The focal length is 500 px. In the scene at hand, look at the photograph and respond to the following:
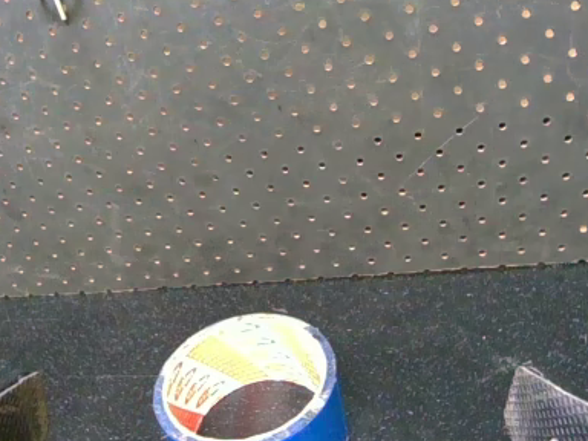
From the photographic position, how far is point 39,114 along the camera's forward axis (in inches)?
14.15

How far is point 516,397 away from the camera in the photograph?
0.316 feet

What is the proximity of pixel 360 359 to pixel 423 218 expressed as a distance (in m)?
0.107

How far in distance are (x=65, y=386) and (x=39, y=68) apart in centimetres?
22.1

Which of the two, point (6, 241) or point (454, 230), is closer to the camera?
point (454, 230)

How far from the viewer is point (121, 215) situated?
0.387m

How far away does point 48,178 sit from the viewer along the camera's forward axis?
382 mm

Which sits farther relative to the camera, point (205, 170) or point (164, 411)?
point (205, 170)

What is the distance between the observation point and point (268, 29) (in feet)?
1.009

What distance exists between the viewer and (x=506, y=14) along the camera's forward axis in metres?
0.285

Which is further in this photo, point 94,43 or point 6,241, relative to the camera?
point 6,241

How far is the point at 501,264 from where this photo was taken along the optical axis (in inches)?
14.05

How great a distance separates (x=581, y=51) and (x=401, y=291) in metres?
0.183

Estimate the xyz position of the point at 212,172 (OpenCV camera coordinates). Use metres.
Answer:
(-0.059, -0.035, 0.359)

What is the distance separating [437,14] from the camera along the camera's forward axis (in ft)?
0.952

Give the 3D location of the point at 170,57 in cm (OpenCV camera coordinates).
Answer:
(-8.1, -10.7, 32.5)

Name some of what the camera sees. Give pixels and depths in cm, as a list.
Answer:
- tape roll (250,400): 29.5 cm

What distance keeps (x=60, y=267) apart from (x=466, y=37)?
0.354 m
